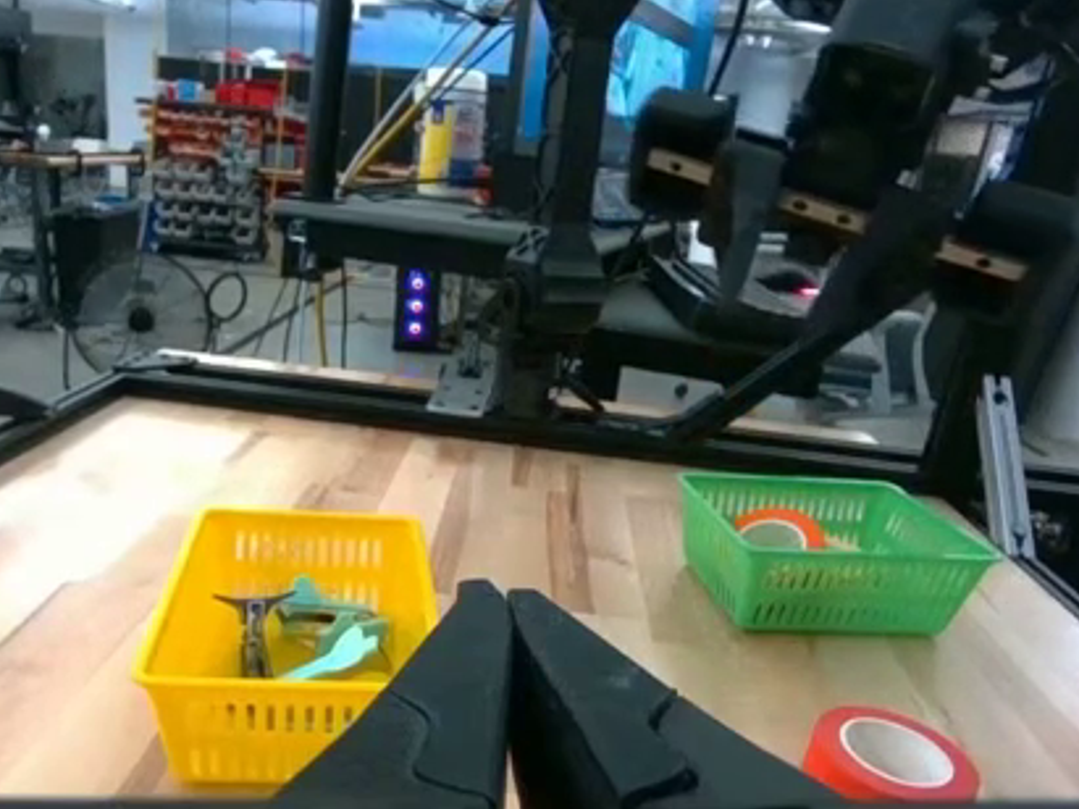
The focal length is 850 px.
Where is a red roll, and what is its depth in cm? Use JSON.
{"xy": [878, 755], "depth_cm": 36.9}
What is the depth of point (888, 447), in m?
0.819
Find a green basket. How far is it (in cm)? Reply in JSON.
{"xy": [896, 573], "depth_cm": 48.5}
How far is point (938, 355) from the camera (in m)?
0.767
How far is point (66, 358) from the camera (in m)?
3.232
